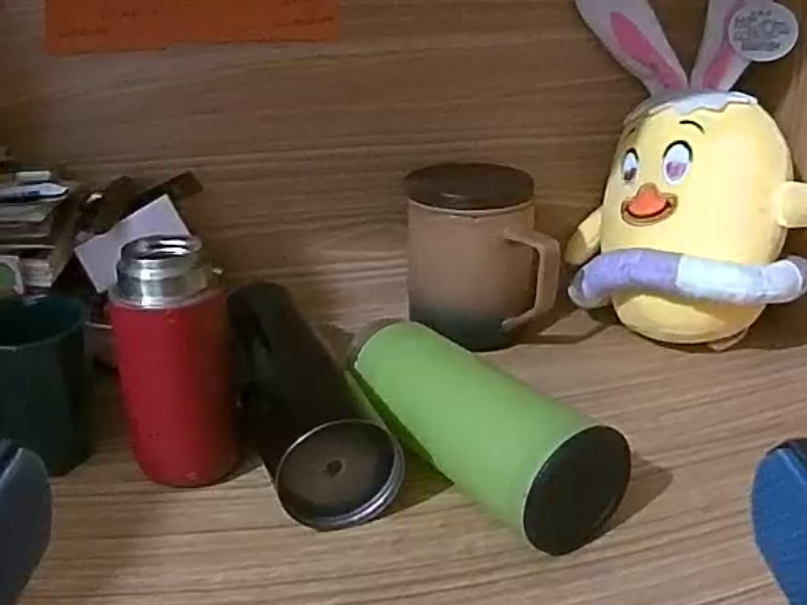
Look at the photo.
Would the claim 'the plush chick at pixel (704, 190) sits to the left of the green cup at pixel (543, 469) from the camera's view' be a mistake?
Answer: Yes.
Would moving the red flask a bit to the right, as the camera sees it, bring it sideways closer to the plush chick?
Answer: Yes.
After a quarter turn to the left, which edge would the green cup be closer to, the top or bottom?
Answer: Top.
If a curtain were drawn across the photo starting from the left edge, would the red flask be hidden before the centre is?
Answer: Yes.
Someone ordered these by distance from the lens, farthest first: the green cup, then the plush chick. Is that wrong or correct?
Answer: Wrong.
